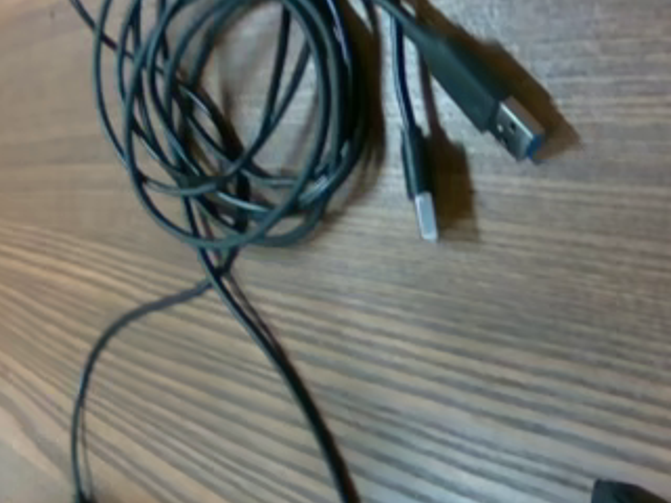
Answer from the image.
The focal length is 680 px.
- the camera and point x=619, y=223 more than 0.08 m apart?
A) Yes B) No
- A
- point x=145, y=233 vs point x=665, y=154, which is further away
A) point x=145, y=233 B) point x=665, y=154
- A
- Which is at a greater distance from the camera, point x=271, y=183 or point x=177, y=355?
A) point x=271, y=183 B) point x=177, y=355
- B
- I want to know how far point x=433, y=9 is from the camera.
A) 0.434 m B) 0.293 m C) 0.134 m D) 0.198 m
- D
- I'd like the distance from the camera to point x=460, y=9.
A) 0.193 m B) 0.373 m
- A
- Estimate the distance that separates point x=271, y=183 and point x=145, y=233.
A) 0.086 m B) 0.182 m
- A
